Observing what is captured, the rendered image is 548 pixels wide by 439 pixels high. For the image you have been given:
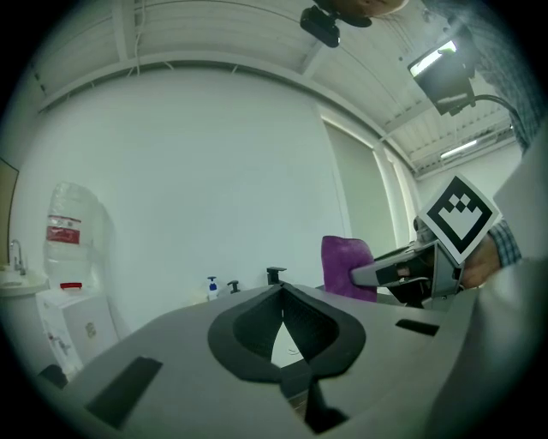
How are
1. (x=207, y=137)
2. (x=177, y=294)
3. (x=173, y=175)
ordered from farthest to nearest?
(x=207, y=137) → (x=173, y=175) → (x=177, y=294)

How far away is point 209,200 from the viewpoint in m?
0.614

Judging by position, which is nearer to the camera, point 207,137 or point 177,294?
point 177,294

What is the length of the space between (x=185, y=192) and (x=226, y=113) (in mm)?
648

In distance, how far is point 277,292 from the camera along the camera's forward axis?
96 millimetres

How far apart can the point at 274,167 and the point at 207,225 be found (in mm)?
528

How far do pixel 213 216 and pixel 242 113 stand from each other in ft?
2.586

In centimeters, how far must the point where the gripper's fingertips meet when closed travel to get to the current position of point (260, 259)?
57.9

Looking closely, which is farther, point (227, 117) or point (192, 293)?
point (227, 117)

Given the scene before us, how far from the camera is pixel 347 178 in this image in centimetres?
122.4

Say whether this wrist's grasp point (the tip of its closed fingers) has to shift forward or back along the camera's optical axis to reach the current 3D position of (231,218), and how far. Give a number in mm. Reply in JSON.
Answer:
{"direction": "forward", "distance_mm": 532}

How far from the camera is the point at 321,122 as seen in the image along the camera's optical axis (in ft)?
3.684

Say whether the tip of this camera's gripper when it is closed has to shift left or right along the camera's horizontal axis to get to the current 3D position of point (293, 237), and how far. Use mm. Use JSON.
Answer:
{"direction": "right", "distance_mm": 91}

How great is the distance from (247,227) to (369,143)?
227.8 cm

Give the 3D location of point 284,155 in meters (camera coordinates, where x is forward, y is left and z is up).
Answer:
(0.846, -0.057, 0.436)

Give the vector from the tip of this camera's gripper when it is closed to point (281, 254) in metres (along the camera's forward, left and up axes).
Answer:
(0.596, -0.018, -0.147)

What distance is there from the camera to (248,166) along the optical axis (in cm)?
73.0

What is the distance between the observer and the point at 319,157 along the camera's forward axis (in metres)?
0.982

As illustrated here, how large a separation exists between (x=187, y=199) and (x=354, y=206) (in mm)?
1374

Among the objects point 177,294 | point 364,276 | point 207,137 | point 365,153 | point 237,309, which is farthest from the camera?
point 365,153

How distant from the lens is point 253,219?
2.247 ft

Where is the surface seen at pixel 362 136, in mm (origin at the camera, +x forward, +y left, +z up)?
(1527, -1279, 1215)

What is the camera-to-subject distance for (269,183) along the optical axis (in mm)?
760

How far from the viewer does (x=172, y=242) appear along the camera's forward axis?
51.2 centimetres

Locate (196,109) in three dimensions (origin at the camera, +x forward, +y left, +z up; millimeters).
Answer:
(667, 568, 775)

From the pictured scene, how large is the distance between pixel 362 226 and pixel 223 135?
1464 mm
